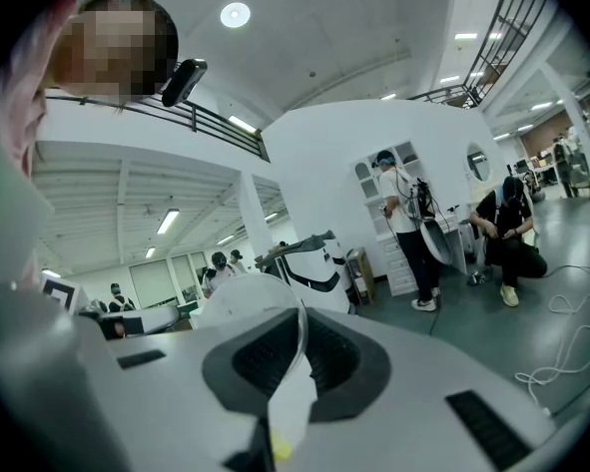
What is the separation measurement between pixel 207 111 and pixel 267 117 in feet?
8.348

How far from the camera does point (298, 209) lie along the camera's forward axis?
2668 millimetres

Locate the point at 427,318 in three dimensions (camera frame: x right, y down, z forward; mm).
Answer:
(1175, 749, 966)

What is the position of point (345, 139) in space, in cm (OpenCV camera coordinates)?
(81.4, -156.9, 210.1)

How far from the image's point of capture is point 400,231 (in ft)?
4.129

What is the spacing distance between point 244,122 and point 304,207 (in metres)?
4.282

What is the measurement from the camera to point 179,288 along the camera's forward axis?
479.9 cm

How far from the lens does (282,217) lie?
531.0 centimetres

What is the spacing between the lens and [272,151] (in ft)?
9.239

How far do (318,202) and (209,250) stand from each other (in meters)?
5.022

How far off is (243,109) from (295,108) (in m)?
1.962

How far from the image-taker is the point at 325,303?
1191 mm

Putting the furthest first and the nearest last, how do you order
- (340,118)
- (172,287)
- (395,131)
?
(172,287) > (340,118) > (395,131)

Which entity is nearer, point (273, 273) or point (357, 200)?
point (273, 273)

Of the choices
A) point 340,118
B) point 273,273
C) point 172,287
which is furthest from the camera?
point 172,287

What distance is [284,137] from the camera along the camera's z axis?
2.647 meters

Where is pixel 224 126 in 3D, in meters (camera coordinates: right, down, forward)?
(-1.261, -1.922, 2.160)

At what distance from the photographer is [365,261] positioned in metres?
1.907

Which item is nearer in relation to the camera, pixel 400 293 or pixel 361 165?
pixel 400 293

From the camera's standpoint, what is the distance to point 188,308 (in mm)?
4042

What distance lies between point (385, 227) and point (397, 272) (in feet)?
2.104

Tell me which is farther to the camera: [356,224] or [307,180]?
[307,180]

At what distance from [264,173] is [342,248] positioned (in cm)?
189.0
